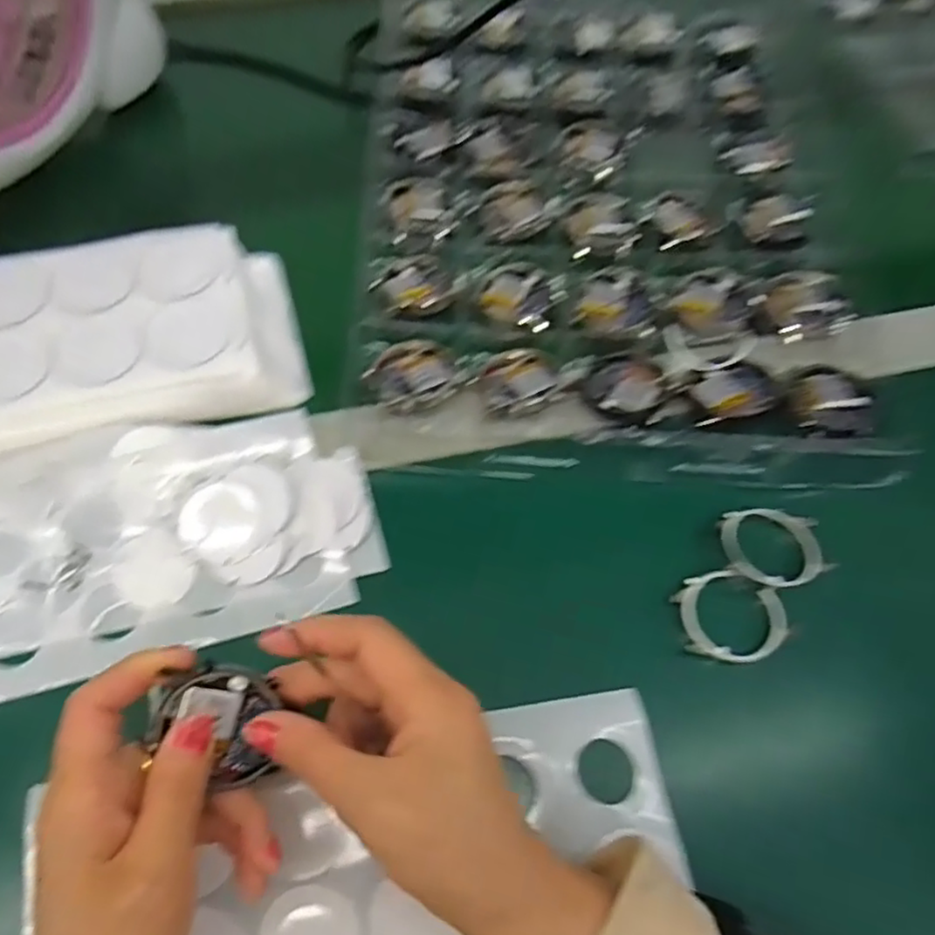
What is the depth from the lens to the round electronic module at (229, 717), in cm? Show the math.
Edge pixels: (148, 708), (287, 708)
Actual size parallel to the image plane ≈ 5.0 cm
Apparent size = 287 − 148 = 139 px
Focal length ≈ 670 px
Distance = focal length × actual size / apparent size = 670 × 5.0 / 139 = 24.1 cm
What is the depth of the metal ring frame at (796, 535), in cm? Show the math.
Edge pixels: (721, 548), (822, 548)
Actual size parallel to the image plane ≈ 5.0 cm
Apparent size = 822 − 721 = 101 px
Distance = focal length × actual size / apparent size = 670 × 5.0 / 101 = 33.2 cm
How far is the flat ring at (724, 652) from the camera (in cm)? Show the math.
Edge pixels: (678, 616), (788, 617)
Actual size parallel to the image plane ≈ 5.3 cm
Apparent size = √((788 − 678)² + (617 − 616)²) = 110 px
Distance = focal length × actual size / apparent size = 670 × 5.3 / 110 = 32.3 cm
